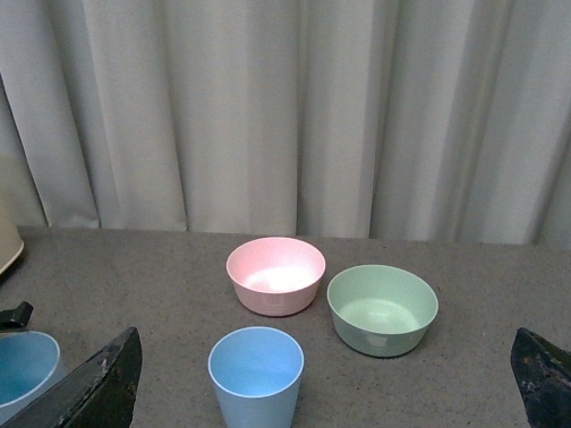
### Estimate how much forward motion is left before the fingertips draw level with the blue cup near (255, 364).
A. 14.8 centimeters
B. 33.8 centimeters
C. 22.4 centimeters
C

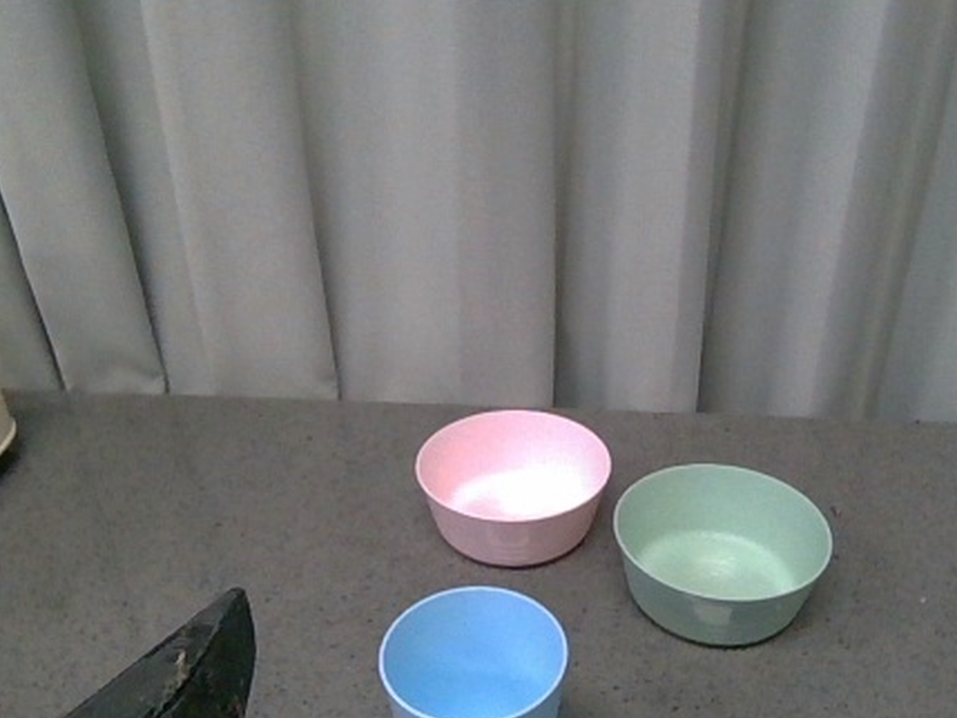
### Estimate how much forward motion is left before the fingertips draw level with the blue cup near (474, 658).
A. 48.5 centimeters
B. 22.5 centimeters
B

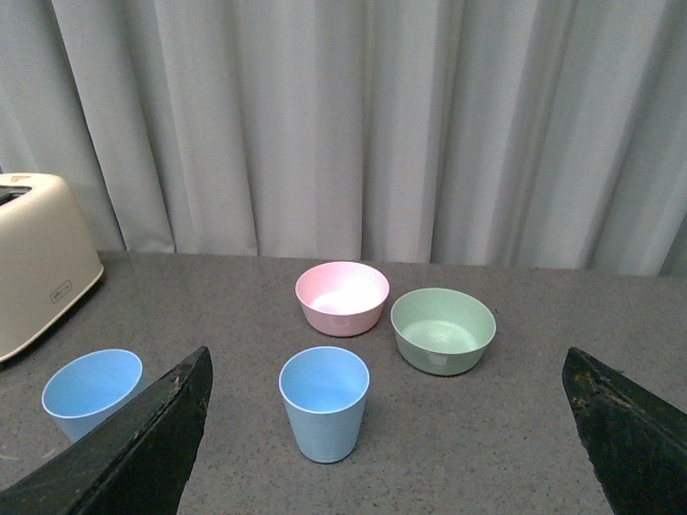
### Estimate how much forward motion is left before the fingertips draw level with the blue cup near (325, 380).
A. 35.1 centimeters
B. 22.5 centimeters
B

